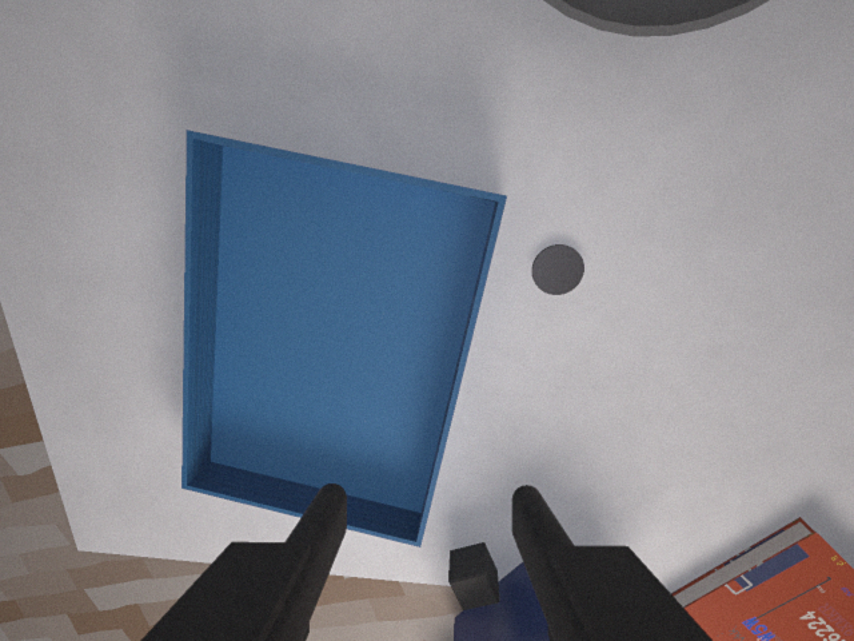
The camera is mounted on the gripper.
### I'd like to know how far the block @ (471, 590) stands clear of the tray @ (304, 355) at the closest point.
approximately 1.1 inches

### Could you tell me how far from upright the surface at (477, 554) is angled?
approximately 0 deg

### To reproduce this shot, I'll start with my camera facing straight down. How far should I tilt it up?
approximately 17 deg

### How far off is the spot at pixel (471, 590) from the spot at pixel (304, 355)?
approximately 6.1 inches

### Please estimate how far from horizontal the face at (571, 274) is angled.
approximately 0 deg

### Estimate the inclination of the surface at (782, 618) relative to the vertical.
approximately 90 deg

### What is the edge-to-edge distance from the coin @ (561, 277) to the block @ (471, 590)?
approximately 5.9 inches

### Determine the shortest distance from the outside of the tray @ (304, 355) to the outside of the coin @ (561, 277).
approximately 0.8 inches

